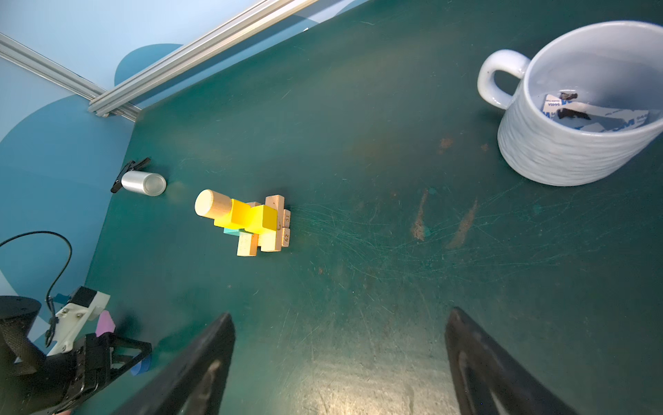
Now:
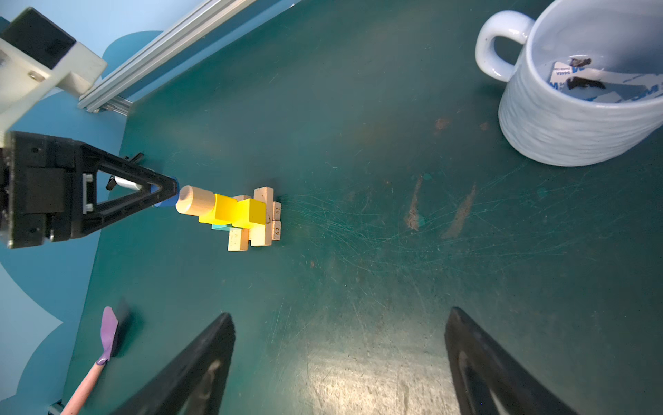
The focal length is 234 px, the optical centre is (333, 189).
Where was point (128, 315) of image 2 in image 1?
[126, 319]
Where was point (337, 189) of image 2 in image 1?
[347, 200]
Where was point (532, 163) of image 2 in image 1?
[528, 182]
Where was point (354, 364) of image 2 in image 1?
[360, 369]
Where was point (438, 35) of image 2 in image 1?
[442, 64]
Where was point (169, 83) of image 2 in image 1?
[180, 93]
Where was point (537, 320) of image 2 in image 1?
[535, 325]
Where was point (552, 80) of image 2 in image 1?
[544, 110]
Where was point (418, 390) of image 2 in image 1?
[423, 394]
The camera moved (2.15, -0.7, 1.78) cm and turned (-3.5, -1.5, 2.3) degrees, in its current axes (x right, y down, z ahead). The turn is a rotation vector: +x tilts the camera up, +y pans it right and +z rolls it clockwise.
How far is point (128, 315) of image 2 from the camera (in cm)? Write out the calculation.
Same point in image 1: (126, 319)
Lens distortion: small, but non-square pixels can throw off triangulation
Estimated depth ≈ 46.8 cm
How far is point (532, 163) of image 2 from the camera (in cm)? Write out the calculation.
Same point in image 1: (528, 182)
Lens distortion: small
Without the rotation = (528, 182) rotated by (3.5, 1.5, -2.3) degrees = (539, 159)
Shift in x = 539 - 532 = 7 px, too small to triangulate
Estimated depth ≈ 21.6 cm
